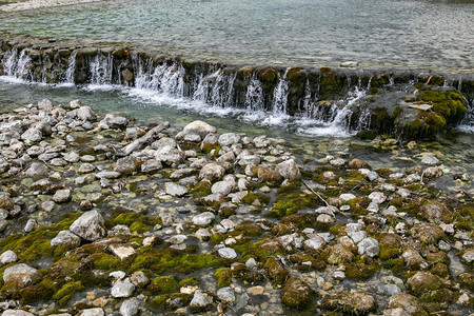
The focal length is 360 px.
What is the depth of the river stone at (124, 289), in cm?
477.3
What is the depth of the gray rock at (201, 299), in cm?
455.5
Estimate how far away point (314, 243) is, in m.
5.648
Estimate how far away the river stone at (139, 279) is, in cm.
494.9
